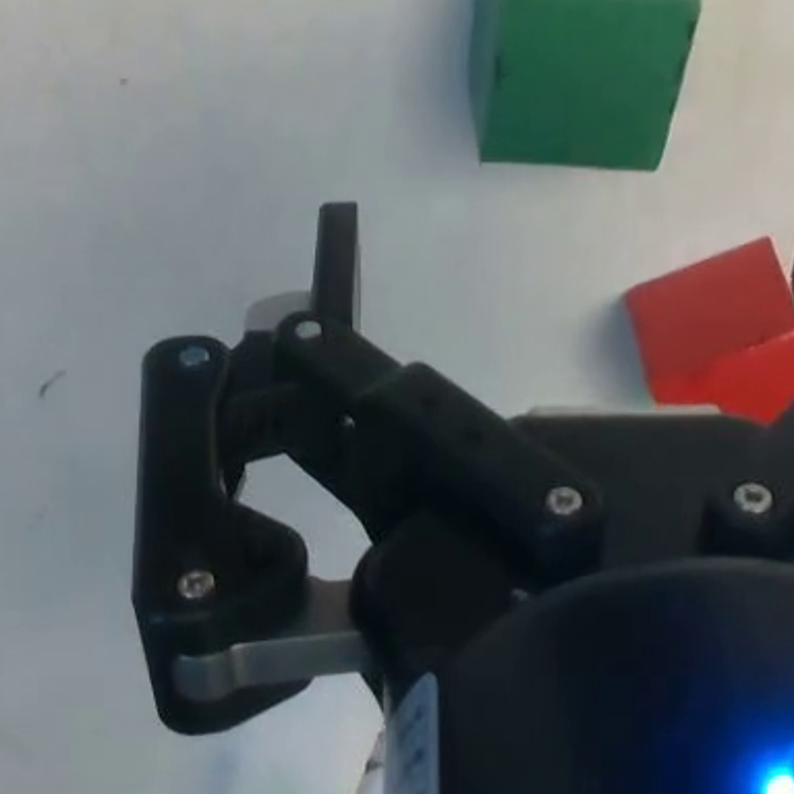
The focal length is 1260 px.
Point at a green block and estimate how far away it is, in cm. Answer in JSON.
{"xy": [589, 3], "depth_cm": 30.2}
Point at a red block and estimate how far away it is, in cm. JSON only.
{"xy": [718, 324], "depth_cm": 39.4}
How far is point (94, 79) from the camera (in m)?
0.37
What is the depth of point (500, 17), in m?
0.31
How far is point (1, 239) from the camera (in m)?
0.40
